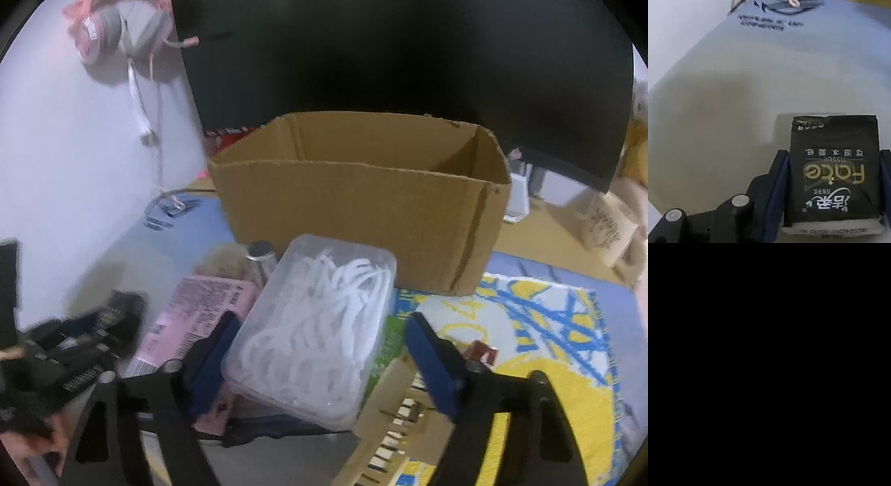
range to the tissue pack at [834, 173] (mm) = 104
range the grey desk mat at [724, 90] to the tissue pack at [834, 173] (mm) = 122
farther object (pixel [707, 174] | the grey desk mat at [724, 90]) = grey desk mat at [724, 90]
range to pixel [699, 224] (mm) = 81
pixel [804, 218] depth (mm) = 99
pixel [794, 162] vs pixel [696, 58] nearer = pixel [794, 162]
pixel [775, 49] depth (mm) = 216
